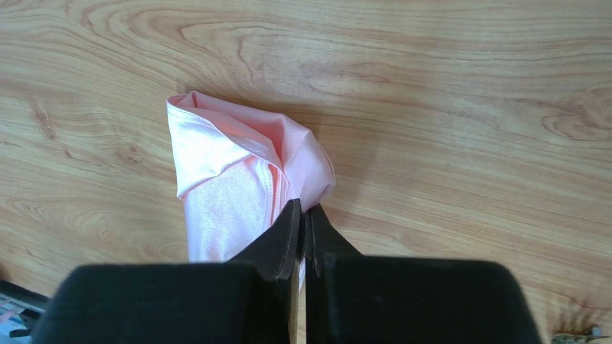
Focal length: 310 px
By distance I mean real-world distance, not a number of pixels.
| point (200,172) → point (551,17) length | 0.206 meters |
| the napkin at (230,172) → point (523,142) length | 0.170 meters |
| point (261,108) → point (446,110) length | 0.108 meters |
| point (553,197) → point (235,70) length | 0.198 meters |
